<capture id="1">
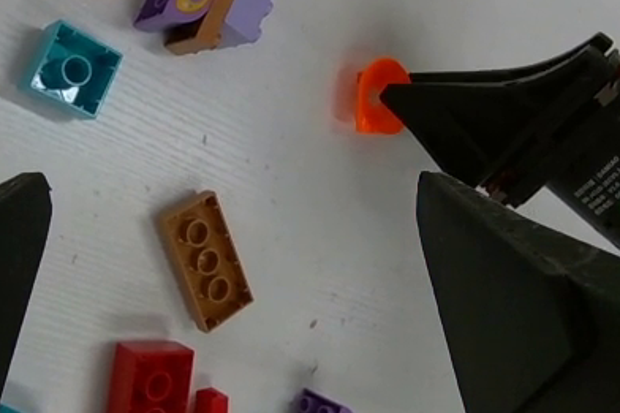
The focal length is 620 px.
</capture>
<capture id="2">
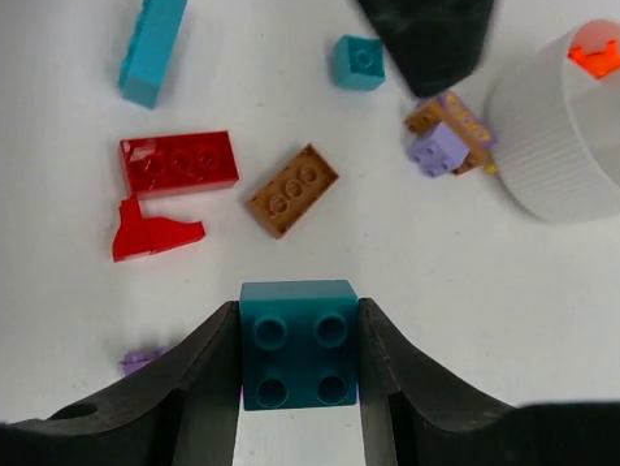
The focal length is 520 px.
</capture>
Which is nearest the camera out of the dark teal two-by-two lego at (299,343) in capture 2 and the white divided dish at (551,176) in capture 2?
Going with the dark teal two-by-two lego.
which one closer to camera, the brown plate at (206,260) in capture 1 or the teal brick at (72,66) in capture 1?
Pretty sure it's the teal brick.
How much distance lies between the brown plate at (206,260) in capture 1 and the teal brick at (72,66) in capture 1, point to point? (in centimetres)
About 11.9 cm, straight-line.
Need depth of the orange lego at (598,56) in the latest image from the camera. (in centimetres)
39.6 cm from the camera.
